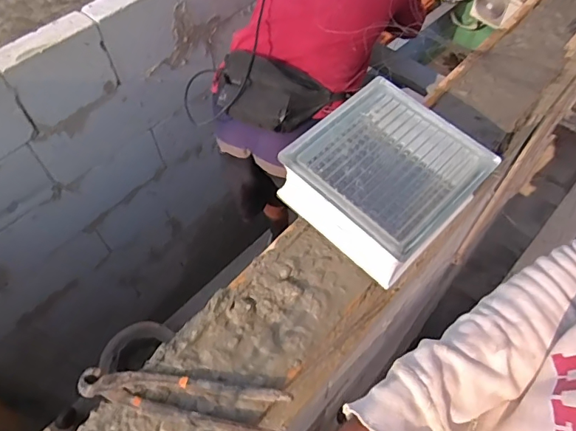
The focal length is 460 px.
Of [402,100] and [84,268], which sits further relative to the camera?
[84,268]

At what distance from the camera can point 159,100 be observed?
1.423 m

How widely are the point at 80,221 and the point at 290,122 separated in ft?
2.928

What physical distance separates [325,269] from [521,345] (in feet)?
0.826

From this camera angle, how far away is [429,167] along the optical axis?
59.4 cm

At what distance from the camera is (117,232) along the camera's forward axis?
1.655 m

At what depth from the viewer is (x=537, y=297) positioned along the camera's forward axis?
0.390m

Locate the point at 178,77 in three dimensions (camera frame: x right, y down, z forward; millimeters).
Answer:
(-337, -423, 1413)

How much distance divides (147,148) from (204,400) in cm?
118.1

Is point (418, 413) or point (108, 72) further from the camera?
point (108, 72)

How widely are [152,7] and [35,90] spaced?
1.185 ft

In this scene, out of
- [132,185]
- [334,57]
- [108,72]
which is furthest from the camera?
[132,185]

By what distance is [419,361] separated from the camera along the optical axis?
0.357 metres

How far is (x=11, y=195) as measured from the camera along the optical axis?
1223 mm

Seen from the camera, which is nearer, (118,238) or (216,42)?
(216,42)

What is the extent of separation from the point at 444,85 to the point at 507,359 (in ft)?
1.644

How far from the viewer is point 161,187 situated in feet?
5.687

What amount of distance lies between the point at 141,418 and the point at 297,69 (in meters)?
0.764

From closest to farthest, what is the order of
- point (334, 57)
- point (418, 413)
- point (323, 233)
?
point (418, 413) → point (323, 233) → point (334, 57)

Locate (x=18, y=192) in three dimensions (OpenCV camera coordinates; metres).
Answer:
(-0.725, -0.063, 1.240)

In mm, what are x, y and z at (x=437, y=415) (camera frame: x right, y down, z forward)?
(111, 148, 341)

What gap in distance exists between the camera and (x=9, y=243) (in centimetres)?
132.2

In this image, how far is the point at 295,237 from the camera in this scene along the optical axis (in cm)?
59.6
